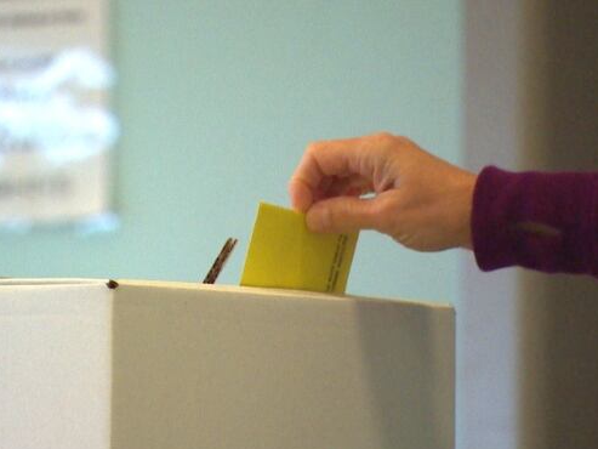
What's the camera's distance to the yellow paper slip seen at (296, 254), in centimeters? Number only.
108.5

